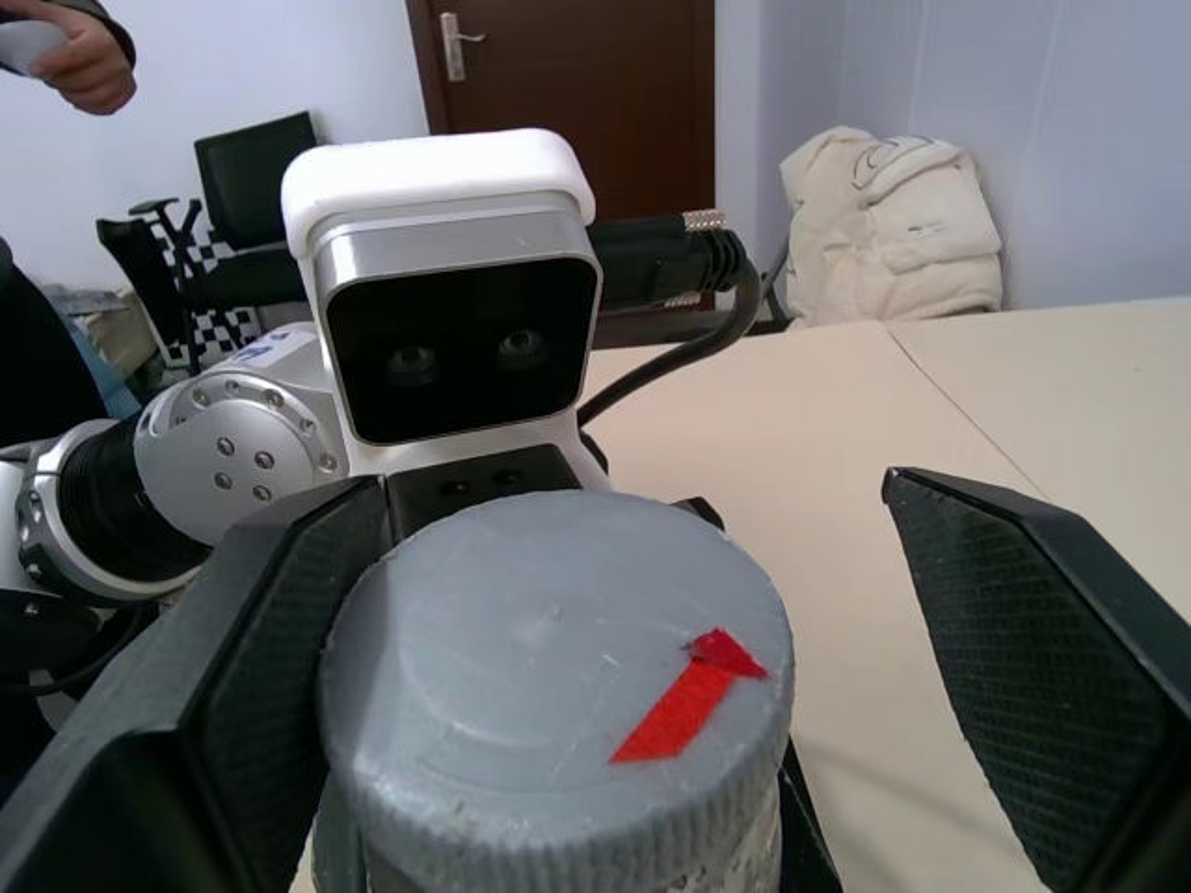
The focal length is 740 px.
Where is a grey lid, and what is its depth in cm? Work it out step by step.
Location: (503, 652)
Opposite edges: (319, 692), (791, 692)
Size in the image = 791 - 319 = 472 px
Actual size ≈ 4.5 cm
Distance from the camera = focal length × actual size / size in the image = 740 × 4.5 / 472 = 7.1 cm
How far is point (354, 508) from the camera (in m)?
0.082
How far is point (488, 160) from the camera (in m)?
0.113
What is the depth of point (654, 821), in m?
0.058
